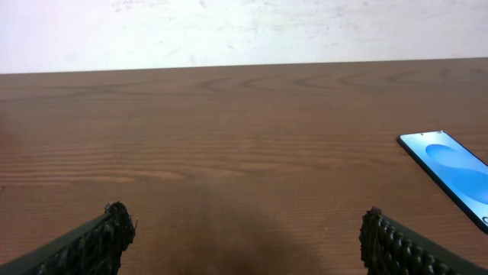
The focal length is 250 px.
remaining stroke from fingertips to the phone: 0.182 m
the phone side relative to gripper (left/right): right
